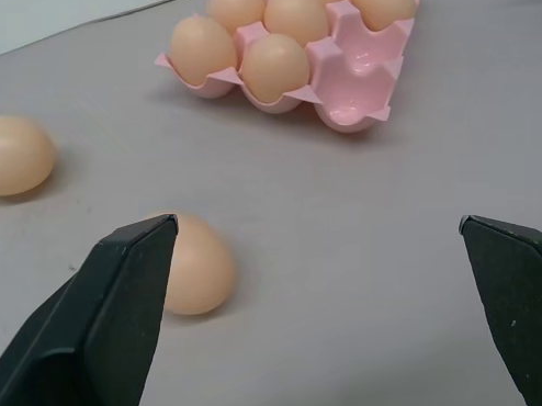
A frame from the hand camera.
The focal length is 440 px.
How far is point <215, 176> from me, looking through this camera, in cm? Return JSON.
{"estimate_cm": 22.7}
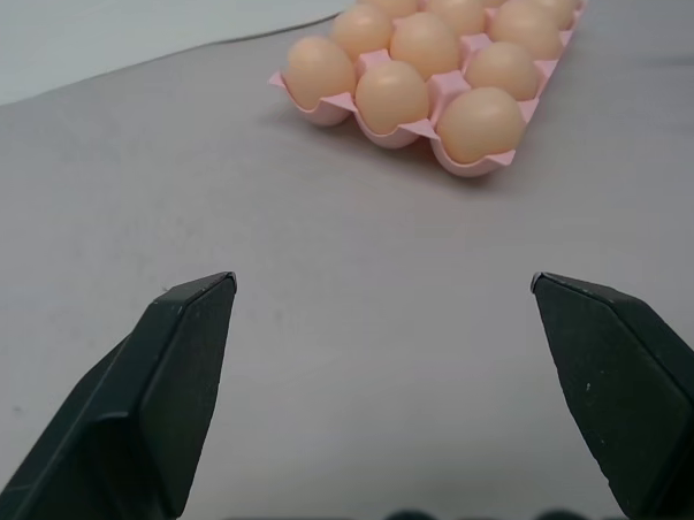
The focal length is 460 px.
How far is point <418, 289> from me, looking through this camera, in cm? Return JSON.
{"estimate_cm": 19.4}
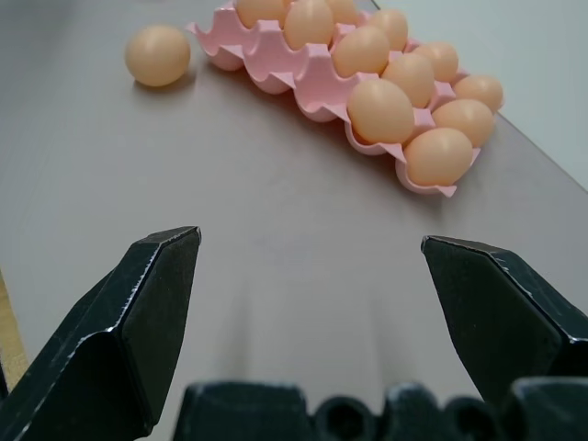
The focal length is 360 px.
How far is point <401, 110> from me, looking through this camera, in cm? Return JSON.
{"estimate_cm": 24.0}
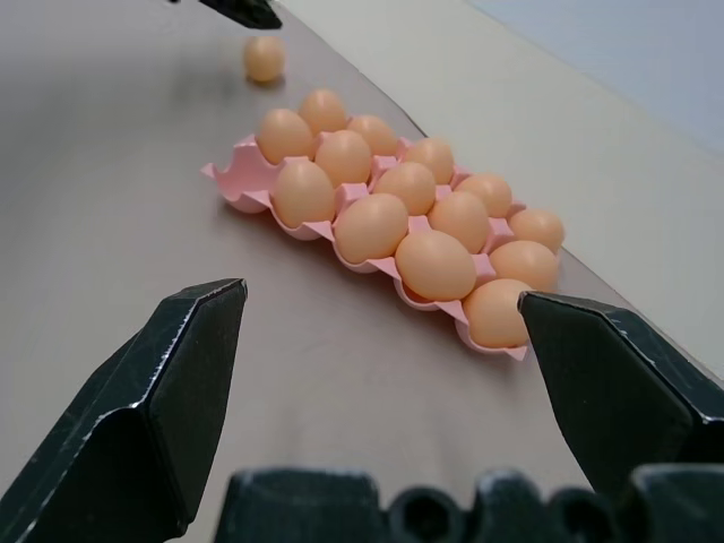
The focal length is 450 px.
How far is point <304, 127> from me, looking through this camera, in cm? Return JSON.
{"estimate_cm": 32.6}
